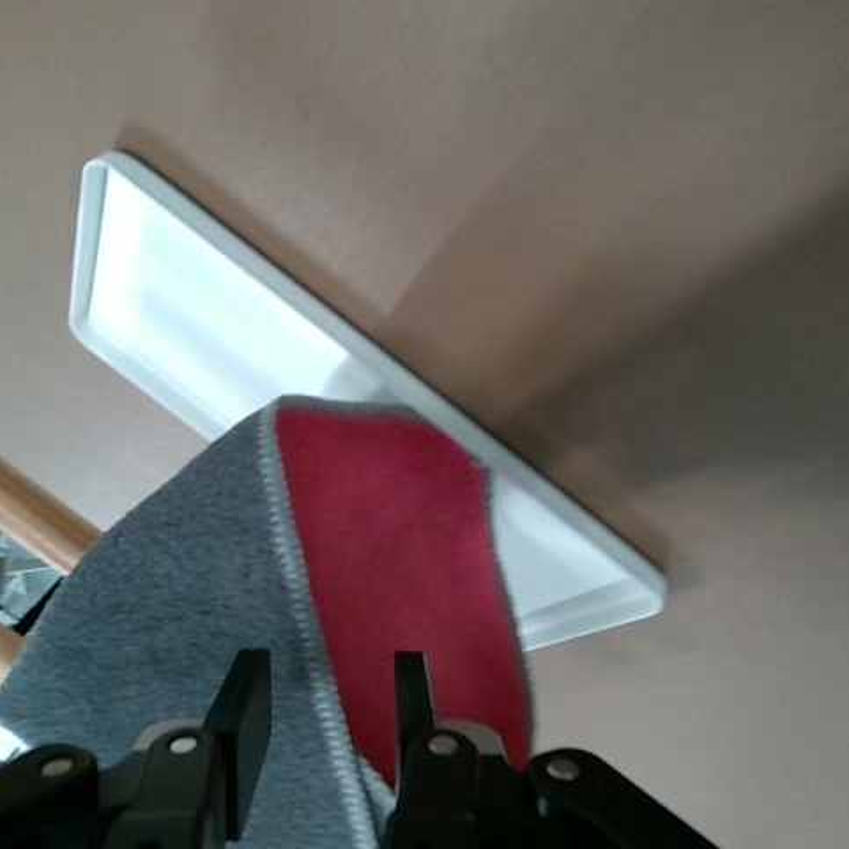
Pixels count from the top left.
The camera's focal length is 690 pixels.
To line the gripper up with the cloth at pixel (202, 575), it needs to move 0.033 m to the left.
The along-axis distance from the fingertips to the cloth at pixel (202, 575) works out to 0.013 m.
